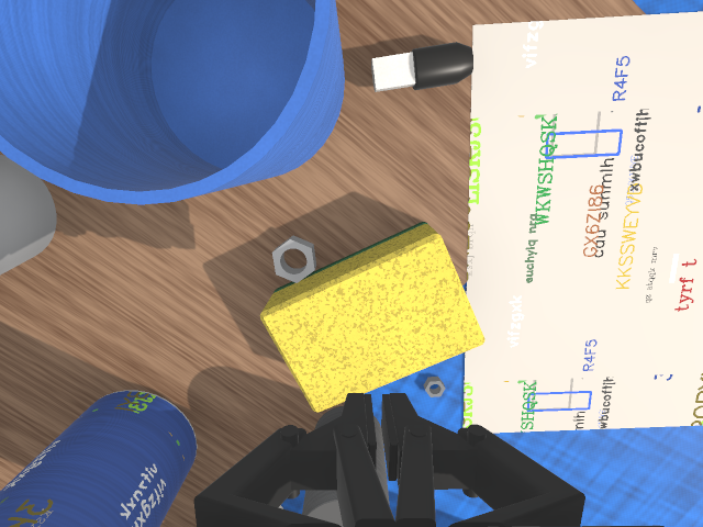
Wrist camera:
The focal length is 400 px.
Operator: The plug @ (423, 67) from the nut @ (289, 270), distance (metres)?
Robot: Estimated: 0.11 m.
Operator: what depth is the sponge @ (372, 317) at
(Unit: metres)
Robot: I'd estimate 0.17 m.
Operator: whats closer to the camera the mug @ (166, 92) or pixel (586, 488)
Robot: Should be the mug @ (166, 92).
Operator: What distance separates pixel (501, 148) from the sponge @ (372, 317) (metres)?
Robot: It comes to 0.10 m.
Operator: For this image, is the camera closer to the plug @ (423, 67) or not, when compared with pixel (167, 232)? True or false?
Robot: true
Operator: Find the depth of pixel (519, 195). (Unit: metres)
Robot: The camera is 0.19 m from pixel (519, 195).
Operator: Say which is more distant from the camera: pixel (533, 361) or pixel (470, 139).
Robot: Pixel (533, 361) is further.
